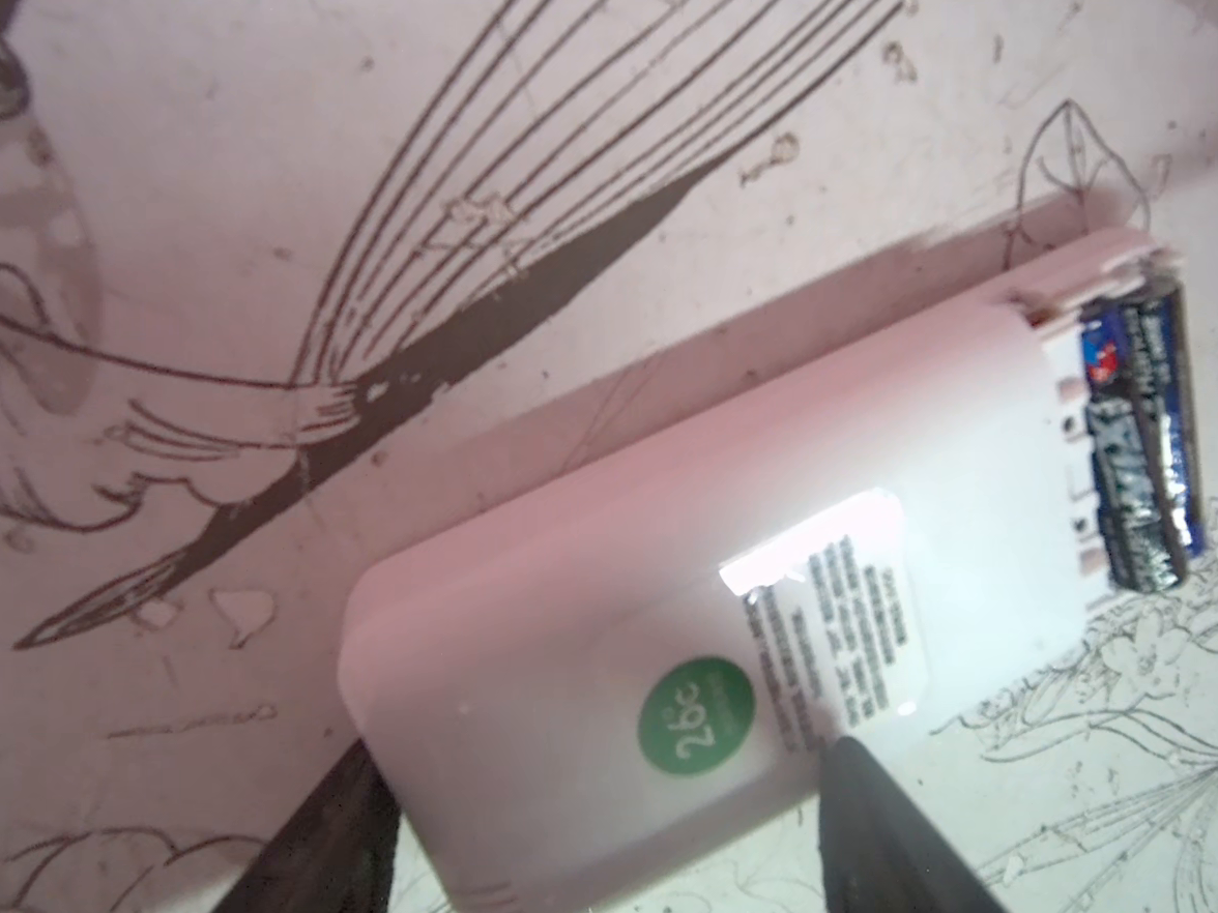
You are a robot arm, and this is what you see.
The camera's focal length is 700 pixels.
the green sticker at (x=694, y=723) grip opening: 1.5 centimetres
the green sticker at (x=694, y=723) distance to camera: 8.7 centimetres
